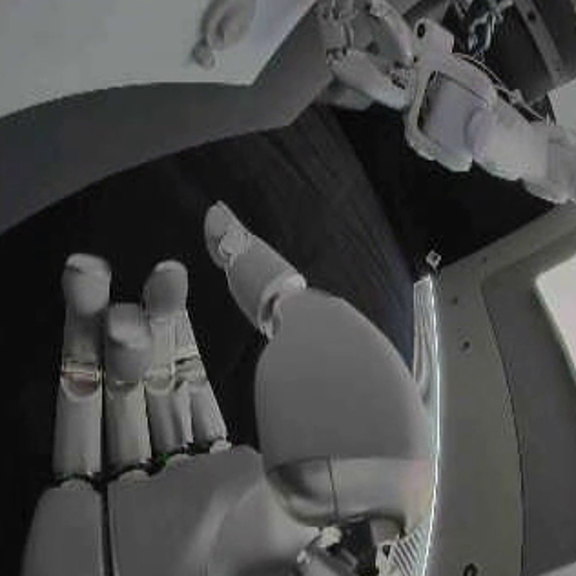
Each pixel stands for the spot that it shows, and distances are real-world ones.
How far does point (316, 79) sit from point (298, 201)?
34.22 inches

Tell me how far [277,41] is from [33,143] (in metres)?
0.327

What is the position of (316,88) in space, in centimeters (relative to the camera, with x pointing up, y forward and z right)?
(45.4, 62.6, 10.1)

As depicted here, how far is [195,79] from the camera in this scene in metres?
0.238

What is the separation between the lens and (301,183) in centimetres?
151.7

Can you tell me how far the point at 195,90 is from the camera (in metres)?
0.262

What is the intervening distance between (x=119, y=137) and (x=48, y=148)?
0.091m

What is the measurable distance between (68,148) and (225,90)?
0.772ft

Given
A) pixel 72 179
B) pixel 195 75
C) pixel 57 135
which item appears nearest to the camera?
pixel 57 135

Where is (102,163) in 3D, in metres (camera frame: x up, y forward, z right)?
(0.124, 0.218, -0.209)

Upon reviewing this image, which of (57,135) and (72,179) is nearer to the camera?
(57,135)

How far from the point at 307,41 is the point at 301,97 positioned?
273 mm

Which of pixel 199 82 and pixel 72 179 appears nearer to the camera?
pixel 72 179

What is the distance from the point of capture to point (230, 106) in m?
0.376

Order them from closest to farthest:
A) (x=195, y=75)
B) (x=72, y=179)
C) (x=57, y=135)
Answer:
(x=57, y=135), (x=72, y=179), (x=195, y=75)

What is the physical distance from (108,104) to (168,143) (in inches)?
6.02

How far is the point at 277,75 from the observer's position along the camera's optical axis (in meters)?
0.401

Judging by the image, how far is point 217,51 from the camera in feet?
0.733

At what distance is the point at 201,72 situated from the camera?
23.5cm

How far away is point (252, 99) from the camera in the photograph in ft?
1.356

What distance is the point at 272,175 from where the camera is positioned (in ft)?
4.241

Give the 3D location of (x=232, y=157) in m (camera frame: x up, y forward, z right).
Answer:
(0.497, 1.077, -0.243)
